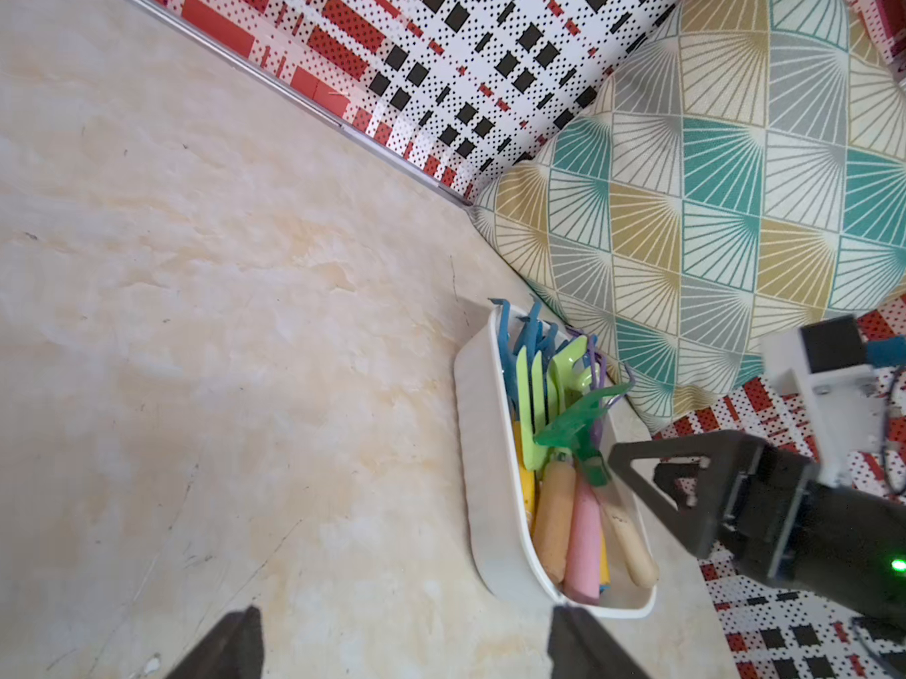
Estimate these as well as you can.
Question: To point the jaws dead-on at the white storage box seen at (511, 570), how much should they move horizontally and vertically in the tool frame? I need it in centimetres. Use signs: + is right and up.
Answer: [7.4, -16.3]

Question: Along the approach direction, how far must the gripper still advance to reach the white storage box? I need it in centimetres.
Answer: 15.9

